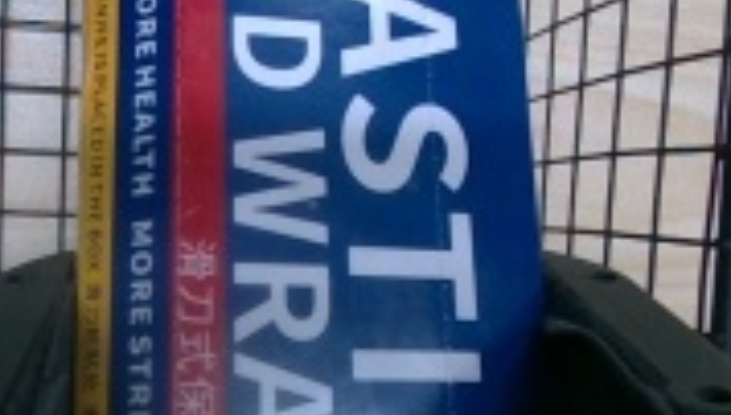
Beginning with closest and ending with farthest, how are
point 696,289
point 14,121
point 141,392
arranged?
point 141,392 → point 14,121 → point 696,289

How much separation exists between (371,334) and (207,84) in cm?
2.9

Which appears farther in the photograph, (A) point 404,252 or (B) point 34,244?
(B) point 34,244

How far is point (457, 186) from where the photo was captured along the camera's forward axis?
9.3cm

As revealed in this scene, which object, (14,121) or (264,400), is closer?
(264,400)

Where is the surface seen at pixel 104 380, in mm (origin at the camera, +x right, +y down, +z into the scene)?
(-24, 16, 80)

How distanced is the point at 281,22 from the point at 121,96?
0.02 metres

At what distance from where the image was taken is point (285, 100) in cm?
8.9

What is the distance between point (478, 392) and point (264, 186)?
2.9cm

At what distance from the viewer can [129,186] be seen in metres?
0.08

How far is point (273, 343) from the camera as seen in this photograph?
0.08m

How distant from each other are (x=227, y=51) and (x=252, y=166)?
1.2cm

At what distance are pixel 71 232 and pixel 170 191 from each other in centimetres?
10.8

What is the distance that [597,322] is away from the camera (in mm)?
88

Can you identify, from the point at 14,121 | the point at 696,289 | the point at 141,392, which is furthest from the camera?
the point at 696,289

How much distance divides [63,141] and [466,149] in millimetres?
114

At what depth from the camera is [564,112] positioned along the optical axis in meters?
0.21

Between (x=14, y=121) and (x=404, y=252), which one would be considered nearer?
(x=404, y=252)

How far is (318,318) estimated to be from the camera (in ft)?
0.28

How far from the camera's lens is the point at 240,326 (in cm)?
8.2

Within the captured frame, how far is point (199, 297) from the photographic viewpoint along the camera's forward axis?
0.08 m

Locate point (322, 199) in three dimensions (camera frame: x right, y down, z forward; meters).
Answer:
(-0.004, -0.001, 0.088)

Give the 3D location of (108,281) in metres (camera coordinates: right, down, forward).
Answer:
(-0.025, 0.007, 0.083)
